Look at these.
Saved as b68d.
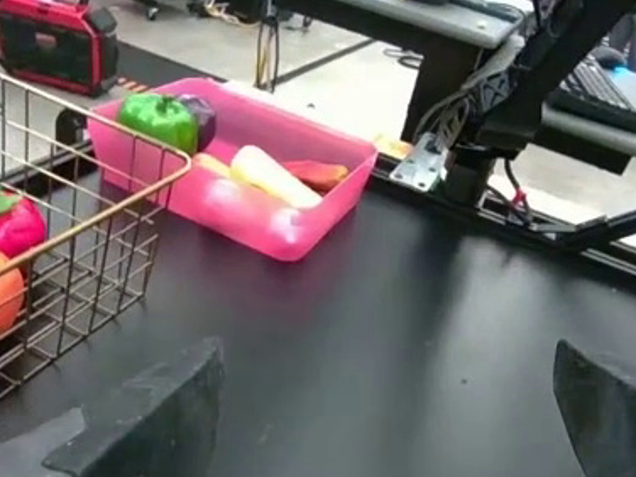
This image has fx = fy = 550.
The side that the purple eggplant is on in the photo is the left.
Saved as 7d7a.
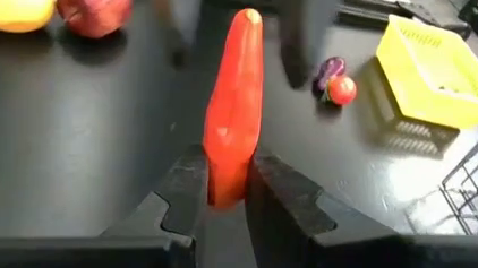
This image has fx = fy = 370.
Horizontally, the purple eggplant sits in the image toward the right.
